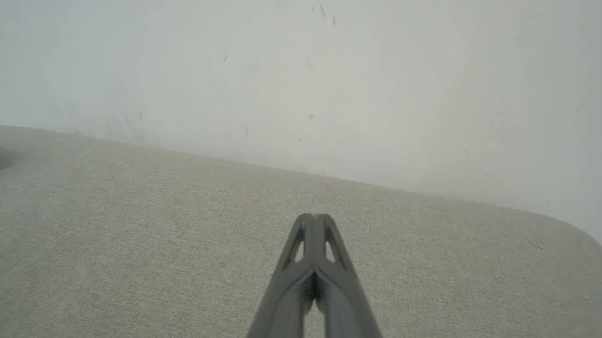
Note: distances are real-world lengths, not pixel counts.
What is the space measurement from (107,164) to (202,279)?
0.27 m

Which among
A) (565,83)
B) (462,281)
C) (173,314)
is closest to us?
(173,314)

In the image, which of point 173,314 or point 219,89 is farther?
point 219,89

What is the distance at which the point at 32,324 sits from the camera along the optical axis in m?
0.22

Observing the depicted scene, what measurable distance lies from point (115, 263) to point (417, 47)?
1.503 ft

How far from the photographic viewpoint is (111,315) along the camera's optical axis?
0.757 ft

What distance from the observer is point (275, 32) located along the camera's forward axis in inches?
19.27

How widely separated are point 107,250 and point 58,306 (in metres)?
0.06

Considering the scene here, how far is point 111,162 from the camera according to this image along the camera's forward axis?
0.44 metres

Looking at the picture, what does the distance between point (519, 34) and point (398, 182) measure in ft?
0.95

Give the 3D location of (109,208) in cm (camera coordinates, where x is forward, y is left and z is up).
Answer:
(33.9, 20.9, -4.4)

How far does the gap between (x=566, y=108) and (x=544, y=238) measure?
20.9cm

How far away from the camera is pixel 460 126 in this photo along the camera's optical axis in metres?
0.49

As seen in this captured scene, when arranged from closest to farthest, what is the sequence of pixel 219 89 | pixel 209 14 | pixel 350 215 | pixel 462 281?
pixel 462 281 < pixel 350 215 < pixel 209 14 < pixel 219 89

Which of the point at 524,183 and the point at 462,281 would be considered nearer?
the point at 462,281

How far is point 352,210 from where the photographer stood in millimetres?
373

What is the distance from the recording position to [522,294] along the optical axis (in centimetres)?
27.6

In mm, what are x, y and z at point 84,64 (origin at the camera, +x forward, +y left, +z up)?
(615, 423, 205)

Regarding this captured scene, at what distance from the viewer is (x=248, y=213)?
347mm

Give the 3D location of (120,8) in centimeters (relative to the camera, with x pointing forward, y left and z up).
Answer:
(53.7, 30.7, 27.3)

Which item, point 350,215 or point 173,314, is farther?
point 350,215

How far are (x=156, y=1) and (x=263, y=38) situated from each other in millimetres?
189

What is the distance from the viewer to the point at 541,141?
46.3cm
